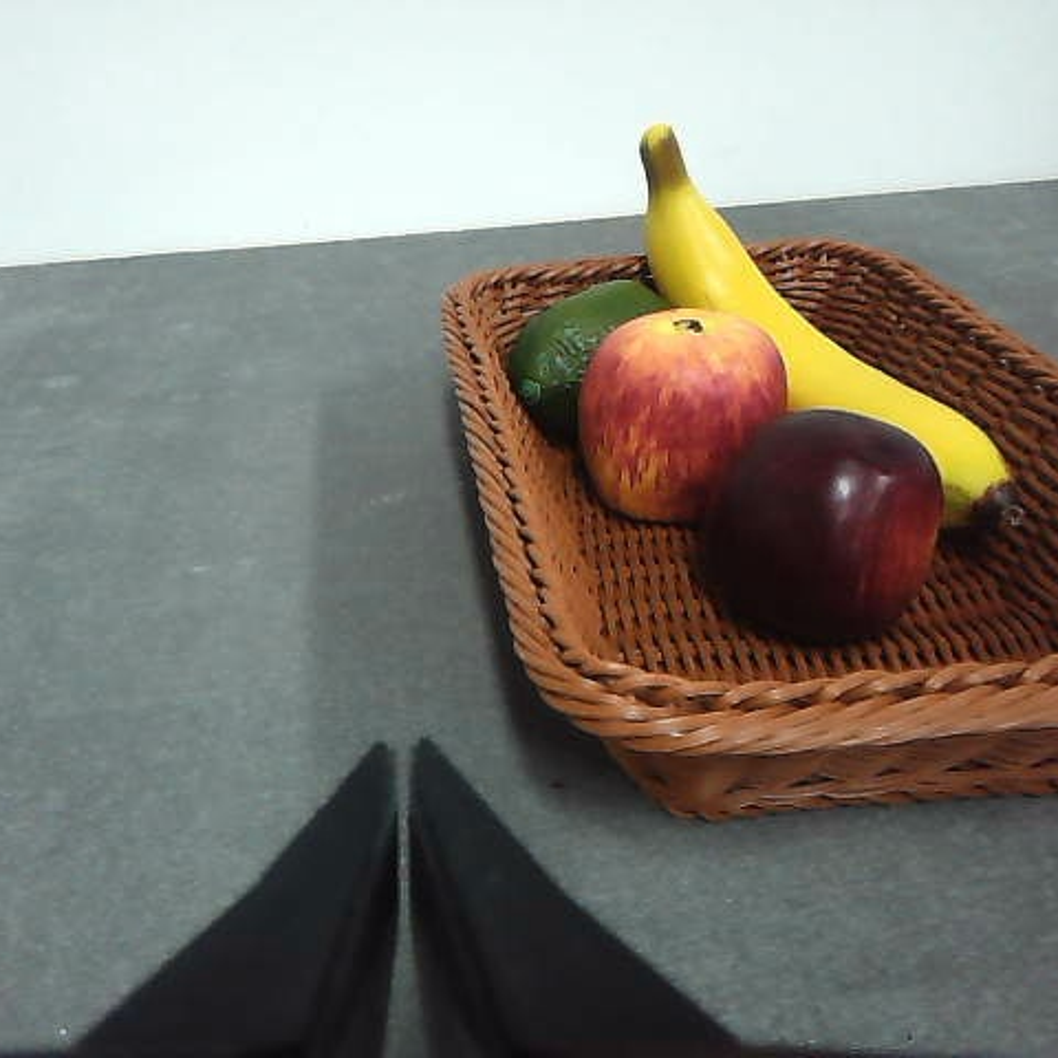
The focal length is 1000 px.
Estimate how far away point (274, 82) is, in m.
0.648
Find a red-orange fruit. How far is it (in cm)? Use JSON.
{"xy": [679, 411], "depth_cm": 31.8}
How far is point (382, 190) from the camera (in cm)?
69.1
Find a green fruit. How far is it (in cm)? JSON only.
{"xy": [569, 340], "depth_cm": 38.4}
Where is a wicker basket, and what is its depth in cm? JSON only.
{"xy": [609, 607], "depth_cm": 31.8}
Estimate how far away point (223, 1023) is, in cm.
6.9
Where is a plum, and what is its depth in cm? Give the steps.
Position in the image: (823, 523)
Opposite edges: (790, 637), (852, 414)
Span in pixels = sqrt((852 - 790)^2 + (637 - 414)^2) = 231 px
Physical span ≈ 6.6 cm
Distance = focal length * physical span / span in pixels = 1000 * 6.6 / 231 = 28.6 cm
